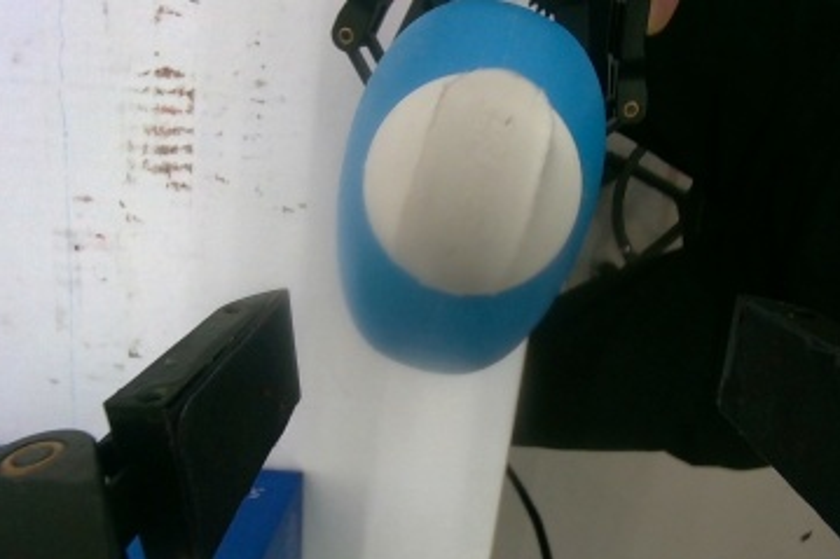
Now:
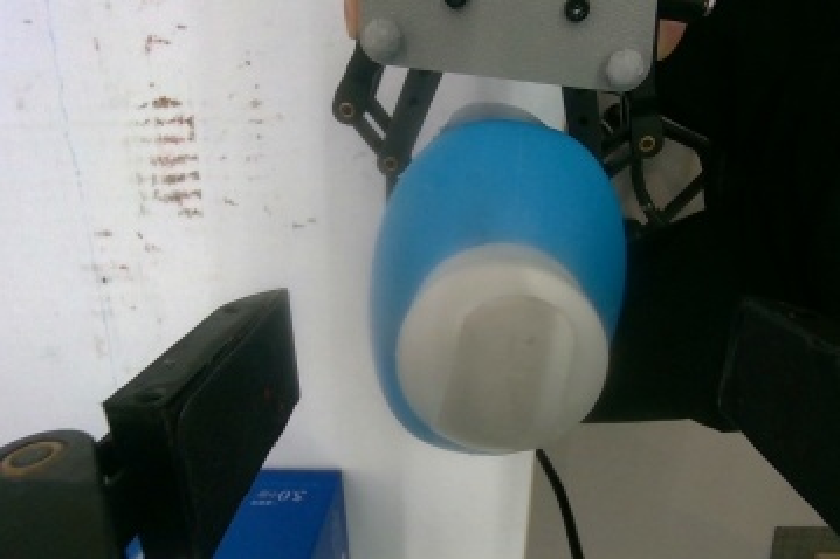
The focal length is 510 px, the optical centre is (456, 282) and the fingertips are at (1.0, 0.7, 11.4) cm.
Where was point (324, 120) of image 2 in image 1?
[326, 107]
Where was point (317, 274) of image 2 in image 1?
[301, 261]
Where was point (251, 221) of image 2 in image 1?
[240, 200]
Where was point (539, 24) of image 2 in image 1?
out of view
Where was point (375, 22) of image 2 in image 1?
out of view
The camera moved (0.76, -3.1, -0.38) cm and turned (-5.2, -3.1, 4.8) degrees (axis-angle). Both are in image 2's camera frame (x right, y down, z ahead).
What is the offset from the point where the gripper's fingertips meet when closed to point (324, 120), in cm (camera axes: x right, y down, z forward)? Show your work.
Match in image 1: (326, 107)
Lens distortion: small
Corrected for the turn = (326, 107) rotated by (5.2, 3.1, -4.8) degrees = (335, 67)
Disparity in y = 67 − 120 = -53 px
Pixels from centre = 67 − 282 = -215 px
Depth = (focal length × move down − pixels from centre × move ahead) ÷ disparity = (510 × (-3.1) − (-215) × (-0.38)) ÷ (-53) = (-1581 − 81.7) ÷ (-53) = -1662.7 ÷ (-53) = 31.4 cm
Right of the camera = (x − centre x) × depth ÷ focal length = (324 − 456) × 31.4 ÷ 510 = -8.1 cm
Down from the camera = (y − centre y) × depth ÷ focal length = (120 − 282) × 31.4 ÷ 510 = -10.0 cm
From the fingertips = (right, down, depth) − fingertips = (-8.1, -10.0, 31.4) − (1.0, 0.7, 11.4) = (-9.1, -10.7, 20.0) cm
Is that point where the fingertips would close? no
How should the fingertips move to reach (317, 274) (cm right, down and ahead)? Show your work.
Match in image 1: (301, 261)
Lens distortion: small
Corrected for the turn = (301, 261) rotated by (5.2, 3.1, -4.8) degrees = (327, 227)
Disparity in y = 227 − 274 = -47 px
Pixels from centre = 227 − 282 = -55 px
Depth = (focal length × move down − pixels from centre × move ahead) ÷ disparity = (510 × (-3.1) − (-55) × (-0.38)) ÷ (-47) = (-1581 − 20.9) ÷ (-47) = -1601.9 ÷ (-47) = 34.1 cm
Right of the camera = (x − centre x) × depth ÷ focal length = (317 − 456) × 34.1 ÷ 510 = -9.3 cm
Down from the camera = (y − centre y) × depth ÷ focal length = (274 − 282) × 34.1 ÷ 510 = -0.5 cm
From the fingertips = (right, down, depth) − fingertips = (-9.3, -0.5, 34.1) − (1.0, 0.7, 11.4) = (-10.3, -1.2, 22.7) cm
Is that point where the fingertips would close? no
